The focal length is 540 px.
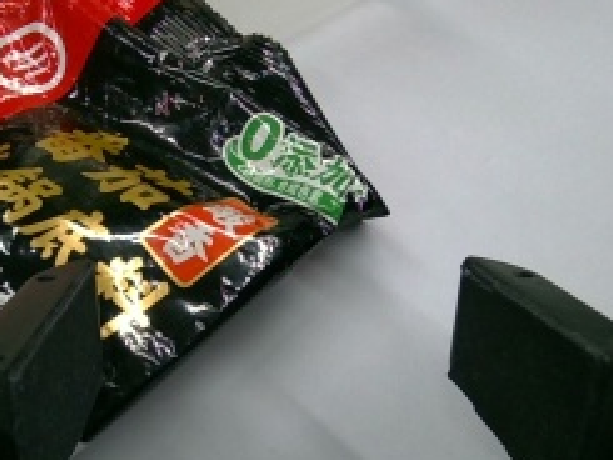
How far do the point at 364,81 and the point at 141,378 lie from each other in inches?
6.08

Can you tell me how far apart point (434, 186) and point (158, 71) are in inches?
3.79

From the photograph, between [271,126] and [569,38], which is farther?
[569,38]

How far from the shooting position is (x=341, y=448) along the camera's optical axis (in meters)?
0.13

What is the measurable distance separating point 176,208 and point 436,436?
84 millimetres

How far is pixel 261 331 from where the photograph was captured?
145 mm

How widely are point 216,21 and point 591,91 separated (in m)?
0.15

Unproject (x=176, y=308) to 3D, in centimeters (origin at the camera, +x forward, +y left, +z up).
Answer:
(11.5, 2.8, -1.7)

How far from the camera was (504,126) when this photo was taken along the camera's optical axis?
0.21 metres

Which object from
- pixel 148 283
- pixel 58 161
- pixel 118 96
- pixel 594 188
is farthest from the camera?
pixel 594 188

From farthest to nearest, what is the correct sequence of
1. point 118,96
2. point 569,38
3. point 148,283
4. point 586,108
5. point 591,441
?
point 569,38
point 586,108
point 118,96
point 148,283
point 591,441

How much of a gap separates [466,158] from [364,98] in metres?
0.04

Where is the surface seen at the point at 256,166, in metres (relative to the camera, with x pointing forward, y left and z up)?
(0.146, 0.014, 0.017)

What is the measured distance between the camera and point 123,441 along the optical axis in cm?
12.1

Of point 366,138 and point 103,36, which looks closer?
point 103,36

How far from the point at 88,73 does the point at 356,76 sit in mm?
104

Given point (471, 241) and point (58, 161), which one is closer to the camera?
point (58, 161)

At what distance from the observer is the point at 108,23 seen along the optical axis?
0.539 feet

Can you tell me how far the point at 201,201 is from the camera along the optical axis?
0.447 feet

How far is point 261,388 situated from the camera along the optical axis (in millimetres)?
134

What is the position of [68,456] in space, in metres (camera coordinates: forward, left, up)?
(0.073, 0.034, -0.033)

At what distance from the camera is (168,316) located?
4.48 inches

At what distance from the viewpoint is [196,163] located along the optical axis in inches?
5.78
